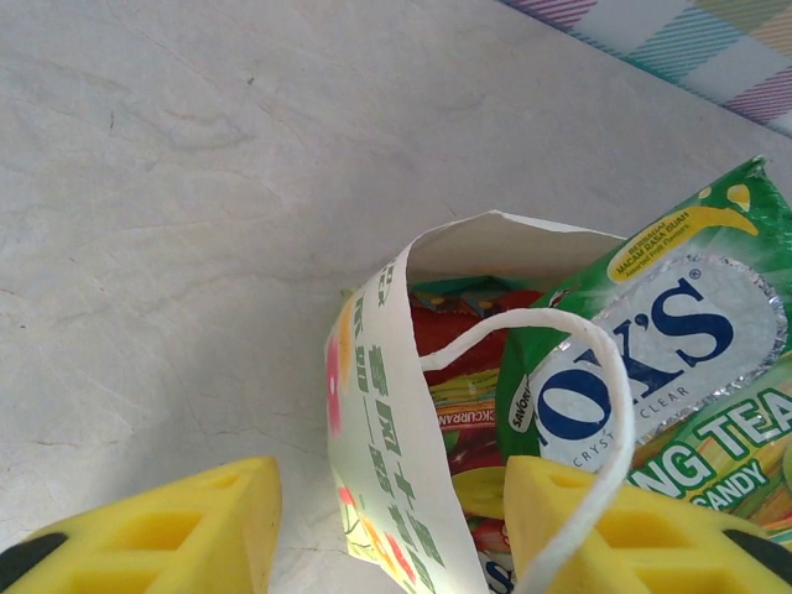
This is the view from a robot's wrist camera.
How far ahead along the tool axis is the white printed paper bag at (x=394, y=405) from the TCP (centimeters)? roughly 6.3 centimeters
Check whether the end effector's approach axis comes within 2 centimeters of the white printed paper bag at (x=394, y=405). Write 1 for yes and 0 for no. 0
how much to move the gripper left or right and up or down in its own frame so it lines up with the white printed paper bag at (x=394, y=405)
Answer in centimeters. 0.1 centimeters right, 3.1 centimeters down
